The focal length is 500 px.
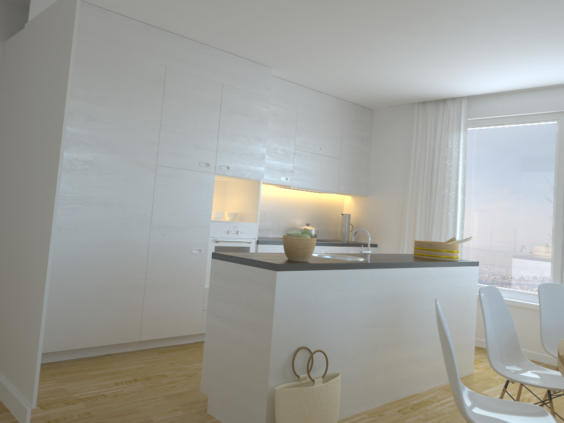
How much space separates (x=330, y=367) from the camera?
9.93 ft

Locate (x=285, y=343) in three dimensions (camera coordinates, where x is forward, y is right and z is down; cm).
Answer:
(276, 2, 72)

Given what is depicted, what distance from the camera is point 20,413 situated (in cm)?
273

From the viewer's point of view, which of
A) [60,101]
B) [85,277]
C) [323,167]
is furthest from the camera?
[323,167]

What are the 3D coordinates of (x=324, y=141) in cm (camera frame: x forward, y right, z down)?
(589, 51, -83)

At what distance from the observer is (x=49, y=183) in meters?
2.77

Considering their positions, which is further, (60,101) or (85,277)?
(85,277)

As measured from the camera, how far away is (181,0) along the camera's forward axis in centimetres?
351

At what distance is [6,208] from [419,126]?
4482 mm

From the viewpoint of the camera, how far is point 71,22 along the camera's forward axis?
273 cm

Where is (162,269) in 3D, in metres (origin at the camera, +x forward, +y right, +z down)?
(4.25, -1.02, 0.49)

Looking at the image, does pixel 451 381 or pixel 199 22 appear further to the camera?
pixel 199 22

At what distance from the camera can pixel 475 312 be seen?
4328 millimetres

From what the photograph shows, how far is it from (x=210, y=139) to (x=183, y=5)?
4.16ft

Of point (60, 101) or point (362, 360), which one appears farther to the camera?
point (362, 360)

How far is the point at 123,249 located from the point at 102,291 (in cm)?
35

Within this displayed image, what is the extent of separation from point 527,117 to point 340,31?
8.23 ft

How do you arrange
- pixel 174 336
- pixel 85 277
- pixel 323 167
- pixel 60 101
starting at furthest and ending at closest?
pixel 323 167 > pixel 174 336 > pixel 85 277 > pixel 60 101

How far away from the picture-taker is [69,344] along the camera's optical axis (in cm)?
375

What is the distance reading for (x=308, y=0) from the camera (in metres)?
3.36

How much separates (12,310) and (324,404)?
6.34ft

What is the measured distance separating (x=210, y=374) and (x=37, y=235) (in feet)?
4.26

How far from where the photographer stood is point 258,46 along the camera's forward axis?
14.3 ft
